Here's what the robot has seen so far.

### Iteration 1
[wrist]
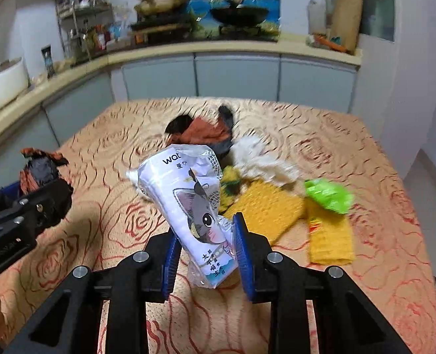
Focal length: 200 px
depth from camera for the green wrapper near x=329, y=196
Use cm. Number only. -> 16.8
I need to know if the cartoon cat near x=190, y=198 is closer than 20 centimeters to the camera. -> Yes
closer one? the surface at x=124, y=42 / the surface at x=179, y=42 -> surface at x=179, y=42
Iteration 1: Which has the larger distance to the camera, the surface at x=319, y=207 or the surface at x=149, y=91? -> surface at x=149, y=91

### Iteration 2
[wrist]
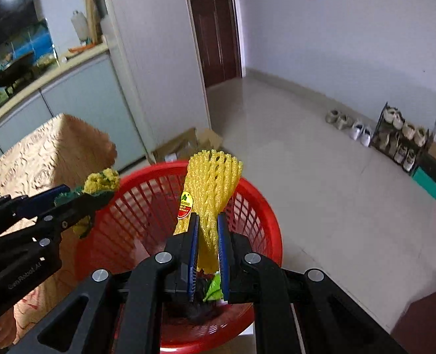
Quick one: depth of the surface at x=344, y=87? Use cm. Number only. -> 128.2
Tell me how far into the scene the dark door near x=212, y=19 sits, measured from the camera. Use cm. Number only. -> 148.1
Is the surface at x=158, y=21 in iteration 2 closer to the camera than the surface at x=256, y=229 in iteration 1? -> No

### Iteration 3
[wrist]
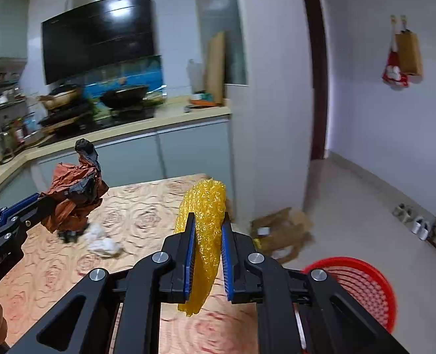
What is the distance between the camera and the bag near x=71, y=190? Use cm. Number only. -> 14.7
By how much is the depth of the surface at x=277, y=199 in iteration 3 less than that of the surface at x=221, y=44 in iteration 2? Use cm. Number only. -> 68.9
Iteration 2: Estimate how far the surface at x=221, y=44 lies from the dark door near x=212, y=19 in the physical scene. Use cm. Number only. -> 28.7
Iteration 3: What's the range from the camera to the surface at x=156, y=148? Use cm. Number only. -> 98.6
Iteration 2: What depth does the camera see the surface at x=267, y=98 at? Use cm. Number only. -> 167.5
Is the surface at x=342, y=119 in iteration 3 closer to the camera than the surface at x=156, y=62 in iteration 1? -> No
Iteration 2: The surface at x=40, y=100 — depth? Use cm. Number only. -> 62.4
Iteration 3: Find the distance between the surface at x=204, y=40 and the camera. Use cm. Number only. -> 117.1
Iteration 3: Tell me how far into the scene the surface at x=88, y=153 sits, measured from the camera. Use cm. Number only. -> 18.9
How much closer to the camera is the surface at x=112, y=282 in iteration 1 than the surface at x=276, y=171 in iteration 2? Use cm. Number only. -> 103.9
